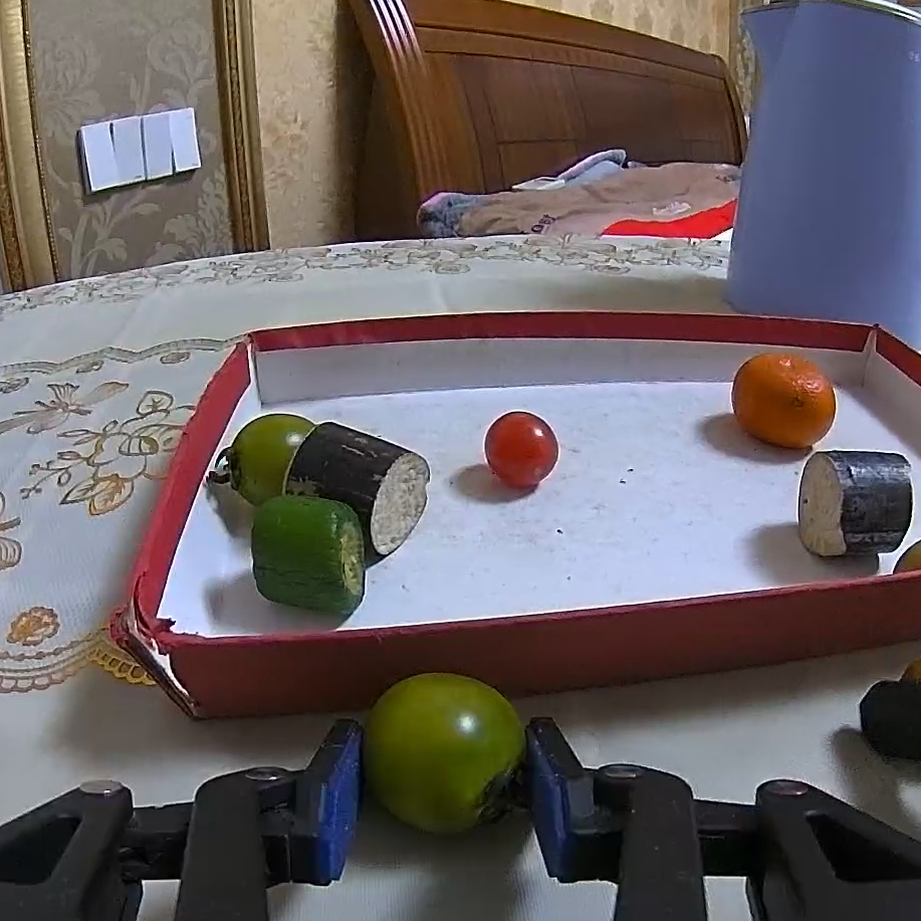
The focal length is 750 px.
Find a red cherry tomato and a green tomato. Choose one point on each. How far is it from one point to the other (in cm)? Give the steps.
Red cherry tomato: at (522, 450), depth ≈ 25.9 cm
Green tomato: at (269, 458), depth ≈ 23.6 cm
Gap across the image ≈ 8.4 cm
Depth gap = 25.9 - 23.6 = 2.3 cm
Straight-line distance = √(gap across the image² + depth gap²) = √(8.4² + 2.3²) = 8.7 cm
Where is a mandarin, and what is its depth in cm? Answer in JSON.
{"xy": [783, 398], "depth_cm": 27.6}
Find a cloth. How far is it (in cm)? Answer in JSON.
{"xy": [449, 911], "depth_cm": 14.0}
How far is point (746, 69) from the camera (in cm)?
233.1
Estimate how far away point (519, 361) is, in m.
0.33
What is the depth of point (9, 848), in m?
0.08
